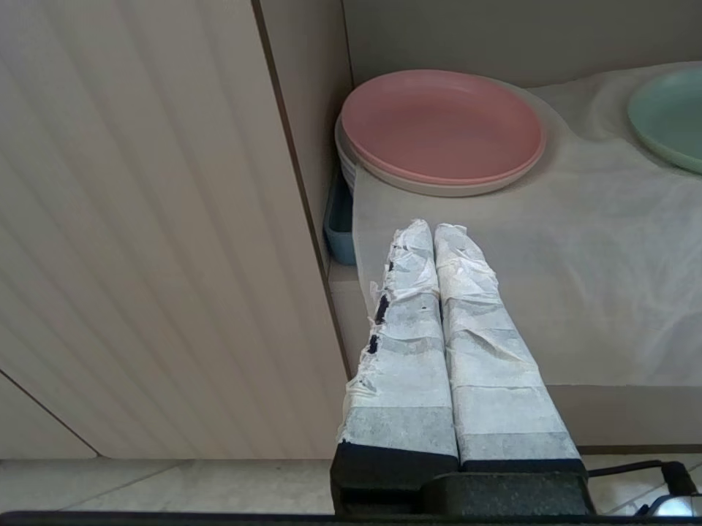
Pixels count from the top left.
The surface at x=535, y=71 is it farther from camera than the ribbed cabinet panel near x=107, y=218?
yep

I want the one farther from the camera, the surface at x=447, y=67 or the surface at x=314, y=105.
The surface at x=447, y=67, I'd say.

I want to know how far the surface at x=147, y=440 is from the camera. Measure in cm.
63.3 centimeters.

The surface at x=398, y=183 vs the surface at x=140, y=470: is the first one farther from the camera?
nope

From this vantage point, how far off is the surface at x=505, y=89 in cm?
Its depth is about 49.1 centimeters.

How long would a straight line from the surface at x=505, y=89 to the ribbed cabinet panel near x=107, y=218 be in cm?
Roughly 39.8 centimeters.

